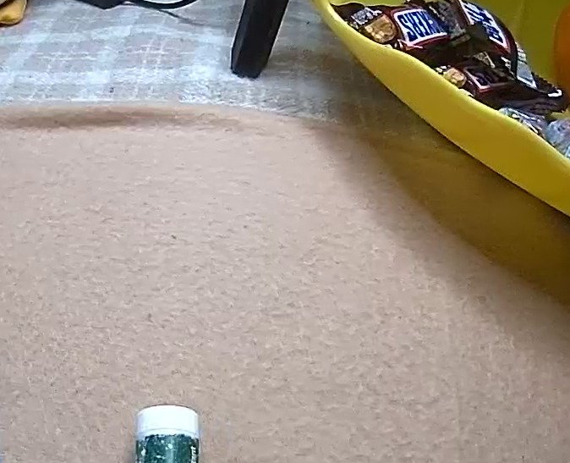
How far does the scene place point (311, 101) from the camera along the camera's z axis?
0.221 meters

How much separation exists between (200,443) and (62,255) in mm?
79

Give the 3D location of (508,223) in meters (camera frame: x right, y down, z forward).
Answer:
(0.087, -0.008, 0.192)

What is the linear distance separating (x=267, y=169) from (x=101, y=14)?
0.518ft

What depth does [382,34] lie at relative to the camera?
20.6 centimetres

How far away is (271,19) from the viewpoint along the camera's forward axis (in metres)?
0.221

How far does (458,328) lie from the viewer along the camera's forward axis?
0.520 ft

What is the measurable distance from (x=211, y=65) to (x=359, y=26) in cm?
7.1

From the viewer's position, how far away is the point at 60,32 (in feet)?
0.832

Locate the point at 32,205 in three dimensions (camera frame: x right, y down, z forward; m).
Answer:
(-0.087, -0.013, 0.170)

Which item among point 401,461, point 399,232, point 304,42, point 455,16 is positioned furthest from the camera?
point 304,42

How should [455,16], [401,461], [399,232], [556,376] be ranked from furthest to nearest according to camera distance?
[455,16] → [399,232] → [556,376] → [401,461]

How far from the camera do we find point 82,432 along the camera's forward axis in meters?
0.122

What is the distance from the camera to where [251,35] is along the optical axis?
0.733 ft

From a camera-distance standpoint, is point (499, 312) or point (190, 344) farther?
point (499, 312)

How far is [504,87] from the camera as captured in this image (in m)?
0.207

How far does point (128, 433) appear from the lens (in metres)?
0.123

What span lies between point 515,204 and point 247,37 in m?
0.130

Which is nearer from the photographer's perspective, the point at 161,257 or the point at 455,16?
the point at 161,257

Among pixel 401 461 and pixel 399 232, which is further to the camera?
pixel 399 232

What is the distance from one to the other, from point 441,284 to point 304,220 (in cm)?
5.0

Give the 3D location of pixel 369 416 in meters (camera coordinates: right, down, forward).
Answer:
(0.024, 0.049, 0.136)

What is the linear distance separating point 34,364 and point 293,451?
7.7 cm
